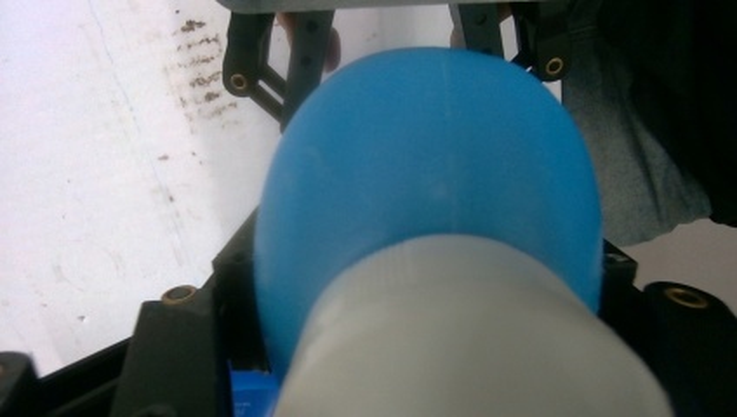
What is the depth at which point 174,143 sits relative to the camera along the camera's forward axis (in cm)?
27.6

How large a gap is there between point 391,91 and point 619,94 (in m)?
0.370

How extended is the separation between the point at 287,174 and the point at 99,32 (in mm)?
257

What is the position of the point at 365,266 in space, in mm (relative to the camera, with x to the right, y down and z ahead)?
(-1, 11, 71)

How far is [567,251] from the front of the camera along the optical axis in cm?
8.0

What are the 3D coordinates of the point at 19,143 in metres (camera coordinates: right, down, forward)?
(-0.259, -0.049, 0.278)

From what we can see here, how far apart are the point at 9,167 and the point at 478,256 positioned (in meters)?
0.366

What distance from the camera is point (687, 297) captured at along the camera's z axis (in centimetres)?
8.1

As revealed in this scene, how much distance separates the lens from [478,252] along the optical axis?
6.8cm

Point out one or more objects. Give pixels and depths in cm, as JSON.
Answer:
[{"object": "cap", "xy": [470, 339], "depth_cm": 5.3}]

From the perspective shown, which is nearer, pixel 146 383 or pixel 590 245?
pixel 146 383

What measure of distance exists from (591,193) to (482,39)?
0.082m

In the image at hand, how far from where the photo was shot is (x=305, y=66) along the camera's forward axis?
0.504 ft

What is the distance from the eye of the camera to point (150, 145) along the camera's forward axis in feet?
0.907

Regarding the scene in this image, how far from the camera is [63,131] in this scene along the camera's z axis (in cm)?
27.4

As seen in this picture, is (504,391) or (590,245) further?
(590,245)

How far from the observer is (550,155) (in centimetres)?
8.2
